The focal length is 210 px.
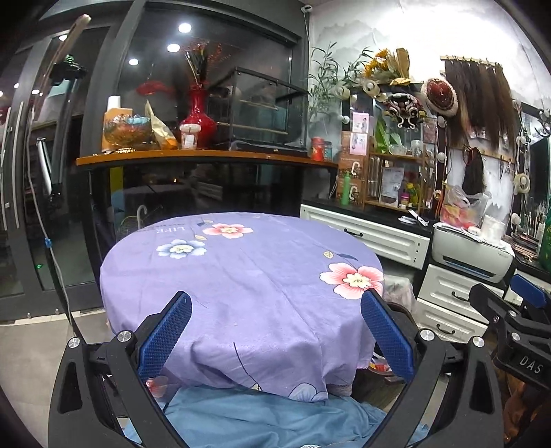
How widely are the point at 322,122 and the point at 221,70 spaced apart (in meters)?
0.863

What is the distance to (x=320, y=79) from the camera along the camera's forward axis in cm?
133.7

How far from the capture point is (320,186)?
5.511 ft

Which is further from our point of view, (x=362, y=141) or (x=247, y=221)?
(x=362, y=141)

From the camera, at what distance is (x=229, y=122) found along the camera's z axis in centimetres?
102.4

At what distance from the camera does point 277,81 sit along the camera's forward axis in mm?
1087

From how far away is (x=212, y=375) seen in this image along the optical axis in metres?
0.232

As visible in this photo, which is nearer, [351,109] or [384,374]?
[384,374]

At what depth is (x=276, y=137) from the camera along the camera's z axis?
123.6 centimetres

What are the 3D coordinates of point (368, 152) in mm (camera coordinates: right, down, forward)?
(514, -437, 1044)

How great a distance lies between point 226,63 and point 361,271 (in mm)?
1448

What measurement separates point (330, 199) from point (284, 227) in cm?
74.0

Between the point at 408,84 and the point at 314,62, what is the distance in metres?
0.839

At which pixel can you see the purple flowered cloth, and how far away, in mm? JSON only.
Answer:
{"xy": [241, 276], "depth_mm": 413}

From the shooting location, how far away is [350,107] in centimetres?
127.0

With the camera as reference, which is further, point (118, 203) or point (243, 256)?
point (118, 203)

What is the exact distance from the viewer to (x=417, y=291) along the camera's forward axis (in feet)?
2.637

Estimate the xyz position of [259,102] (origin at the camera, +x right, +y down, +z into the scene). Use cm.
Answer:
(-12.6, -96.8, 137.4)
